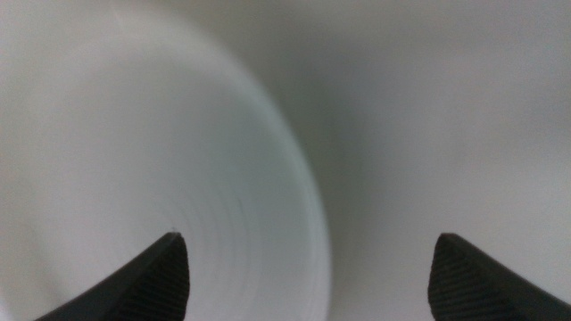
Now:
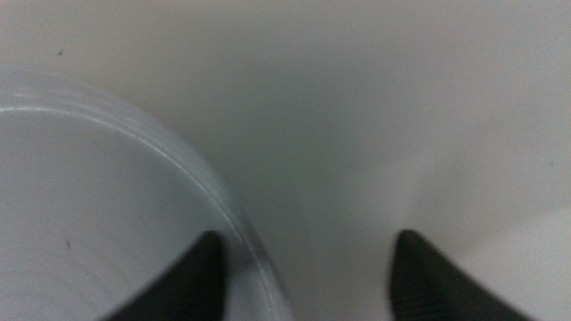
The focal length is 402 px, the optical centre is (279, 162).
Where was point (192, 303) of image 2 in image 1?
on the gripper
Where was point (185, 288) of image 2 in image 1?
on the gripper
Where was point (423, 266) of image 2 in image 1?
on the gripper
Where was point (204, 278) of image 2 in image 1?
on the gripper
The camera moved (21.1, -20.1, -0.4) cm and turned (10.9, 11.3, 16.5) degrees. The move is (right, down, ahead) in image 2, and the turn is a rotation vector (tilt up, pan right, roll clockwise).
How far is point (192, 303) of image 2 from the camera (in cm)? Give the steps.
In image 1: it moves with the camera, so can't triangulate
Depth by eye ≈ 8.7 cm
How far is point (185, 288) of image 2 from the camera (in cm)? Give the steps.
In image 1: it moves with the camera, so can't triangulate
Depth by eye ≈ 8.6 cm
